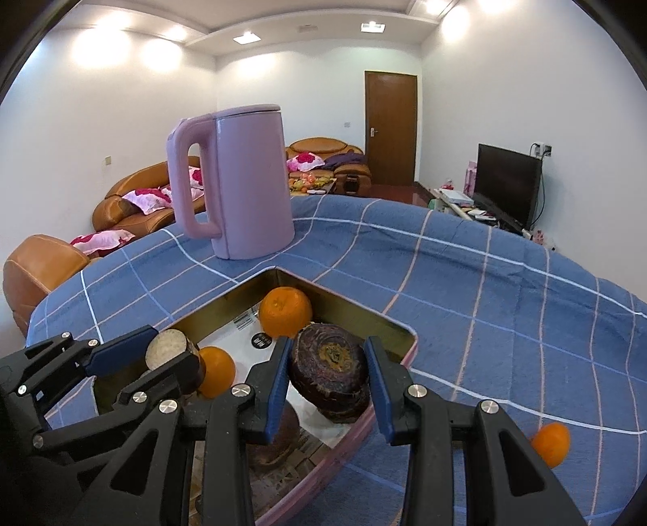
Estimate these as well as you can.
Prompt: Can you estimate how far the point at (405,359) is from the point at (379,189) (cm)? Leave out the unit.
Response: 391.7

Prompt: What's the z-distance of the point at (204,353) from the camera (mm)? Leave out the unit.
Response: 157

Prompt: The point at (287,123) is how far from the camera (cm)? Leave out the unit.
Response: 352.2

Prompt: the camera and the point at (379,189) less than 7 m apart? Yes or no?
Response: Yes.

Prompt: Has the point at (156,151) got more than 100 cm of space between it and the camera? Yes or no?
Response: Yes.

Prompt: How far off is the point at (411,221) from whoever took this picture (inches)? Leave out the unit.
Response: 12.3

